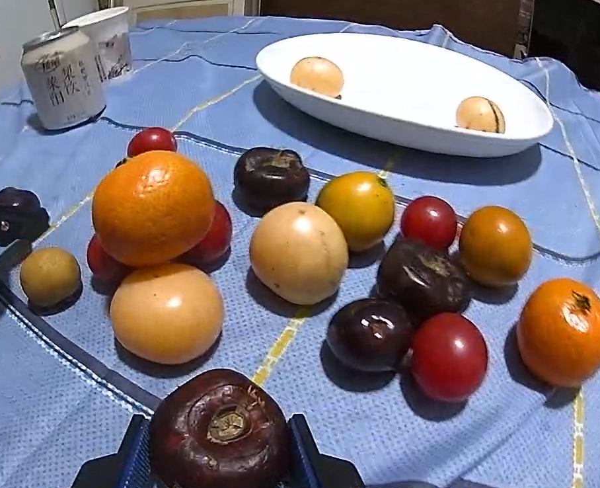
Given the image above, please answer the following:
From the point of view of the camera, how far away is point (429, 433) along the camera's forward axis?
13.0 centimetres

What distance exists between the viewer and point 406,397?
0.466 feet

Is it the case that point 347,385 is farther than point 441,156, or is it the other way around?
point 441,156

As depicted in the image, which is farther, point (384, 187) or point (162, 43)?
point (162, 43)

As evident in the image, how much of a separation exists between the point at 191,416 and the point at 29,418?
0.260 feet

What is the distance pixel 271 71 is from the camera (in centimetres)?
31.6

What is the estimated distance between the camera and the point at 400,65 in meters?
0.408

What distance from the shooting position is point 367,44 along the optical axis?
0.414 meters

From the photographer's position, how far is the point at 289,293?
6.38 inches

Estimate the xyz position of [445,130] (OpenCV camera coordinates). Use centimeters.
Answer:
(8.9, -7.1, 23.0)

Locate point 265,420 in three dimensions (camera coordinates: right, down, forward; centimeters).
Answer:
(-0.9, 5.0, 10.7)

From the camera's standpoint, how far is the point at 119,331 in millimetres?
136

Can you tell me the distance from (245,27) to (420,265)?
22.22 inches

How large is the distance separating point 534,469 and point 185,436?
0.423ft

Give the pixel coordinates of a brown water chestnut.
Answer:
[219, 435]

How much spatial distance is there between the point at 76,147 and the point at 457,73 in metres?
0.379

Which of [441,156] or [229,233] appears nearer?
[229,233]

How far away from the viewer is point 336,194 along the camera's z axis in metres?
0.182
